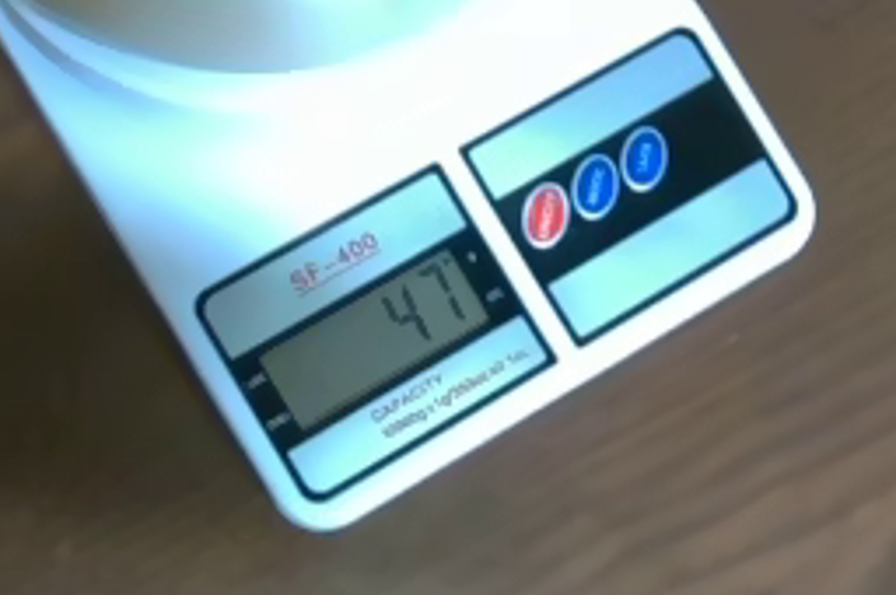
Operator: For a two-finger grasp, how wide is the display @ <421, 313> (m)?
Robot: 0.020 metres
